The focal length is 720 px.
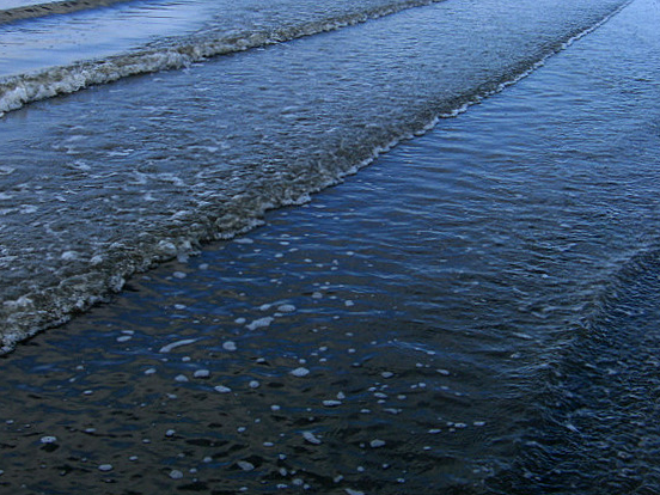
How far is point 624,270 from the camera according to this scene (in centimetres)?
497

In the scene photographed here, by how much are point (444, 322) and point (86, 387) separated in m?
2.08

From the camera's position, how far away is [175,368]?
399cm

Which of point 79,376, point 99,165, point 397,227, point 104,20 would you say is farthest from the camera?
point 104,20

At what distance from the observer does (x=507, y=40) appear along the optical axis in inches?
506

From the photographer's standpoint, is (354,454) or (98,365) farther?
(98,365)

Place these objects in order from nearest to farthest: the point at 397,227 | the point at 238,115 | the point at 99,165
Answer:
the point at 397,227, the point at 99,165, the point at 238,115

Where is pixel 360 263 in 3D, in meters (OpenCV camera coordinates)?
(0.22, 0.11, 5.17)

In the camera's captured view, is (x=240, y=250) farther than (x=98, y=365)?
Yes

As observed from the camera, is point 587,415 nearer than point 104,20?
Yes

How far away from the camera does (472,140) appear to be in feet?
25.7

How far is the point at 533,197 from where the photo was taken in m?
6.22

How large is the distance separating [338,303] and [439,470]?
1598 mm

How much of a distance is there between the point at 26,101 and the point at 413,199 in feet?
18.8

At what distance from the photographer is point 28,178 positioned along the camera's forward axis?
21.9ft

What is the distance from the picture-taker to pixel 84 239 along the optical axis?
5.44 metres

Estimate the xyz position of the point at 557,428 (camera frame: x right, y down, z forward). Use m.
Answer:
(1.08, 0.86, 3.49)

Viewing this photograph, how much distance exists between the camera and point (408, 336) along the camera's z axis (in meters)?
4.27

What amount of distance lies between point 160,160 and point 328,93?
3.05 m

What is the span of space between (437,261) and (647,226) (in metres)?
1.80

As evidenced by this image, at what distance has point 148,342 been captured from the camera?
4239 mm

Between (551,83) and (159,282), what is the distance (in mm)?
7166

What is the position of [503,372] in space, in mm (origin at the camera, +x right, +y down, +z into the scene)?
(924, 663, 3904)
